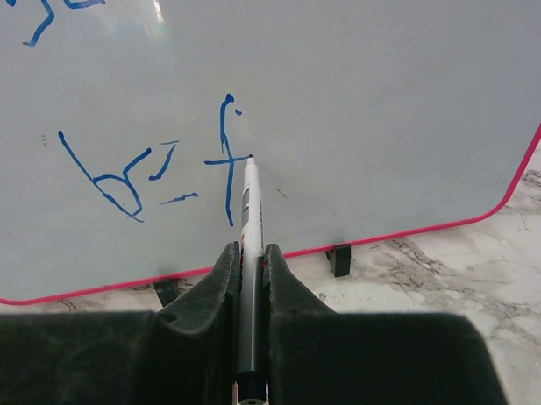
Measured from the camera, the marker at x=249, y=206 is 16.4 cm away.
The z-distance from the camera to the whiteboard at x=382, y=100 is 19.8 cm.
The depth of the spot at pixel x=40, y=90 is 16.9 cm.
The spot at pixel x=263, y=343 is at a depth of 9.4 cm.
